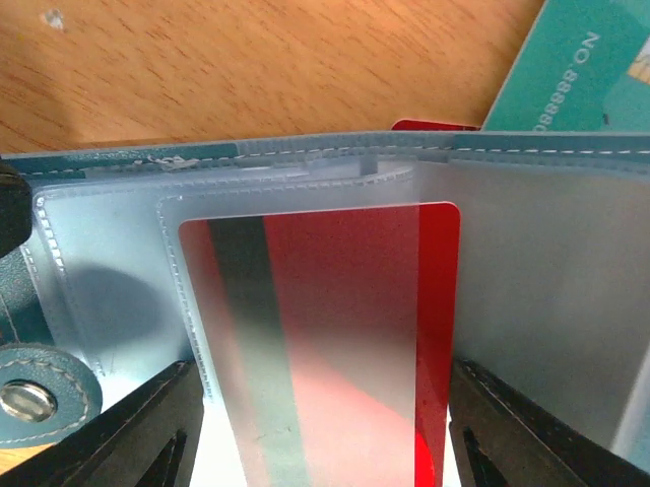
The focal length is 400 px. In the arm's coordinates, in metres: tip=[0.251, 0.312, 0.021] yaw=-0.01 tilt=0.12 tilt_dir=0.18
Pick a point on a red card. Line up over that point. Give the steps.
Red card: pixel (326, 306)
Where the gripper would land: (324, 382)
Offset right in the image: about 0.001 m
Offset up in the image: about 0.023 m
Image right, in the arm's axes = (cos(yaw), sin(yaw)) = (cos(-0.01), sin(-0.01)) = (1.000, -0.010)
Image up, in the arm's axes = (-sin(yaw), cos(yaw)) = (0.010, 1.000)
Move = offset right * image right + offset up * image up = 0.001 * (1.000, -0.010) + 0.023 * (0.010, 1.000) = (0.001, 0.023) m
Goal = tip + move = (0.251, 0.312) + (0.001, 0.023) = (0.252, 0.335) m
Distance to move = sqrt(0.001^2 + 0.023^2) = 0.023 m
Lined up already (within 0.02 m)? 0.023 >= 0.02, so no
